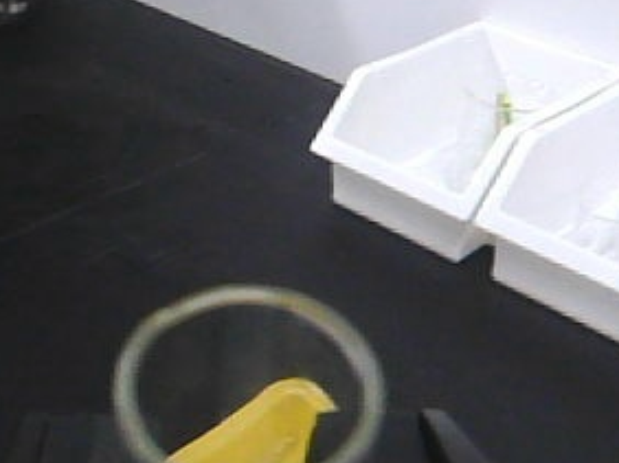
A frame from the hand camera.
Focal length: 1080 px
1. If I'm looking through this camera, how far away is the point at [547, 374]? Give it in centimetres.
Maybe 76.1 centimetres.
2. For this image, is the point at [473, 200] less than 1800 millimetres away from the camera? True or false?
true
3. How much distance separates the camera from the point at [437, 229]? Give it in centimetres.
The depth is 86.6 centimetres.
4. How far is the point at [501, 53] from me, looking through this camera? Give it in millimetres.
I'd estimate 1014 millimetres.
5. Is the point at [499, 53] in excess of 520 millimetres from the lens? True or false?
true
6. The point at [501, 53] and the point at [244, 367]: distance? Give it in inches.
roughly 37.0 inches
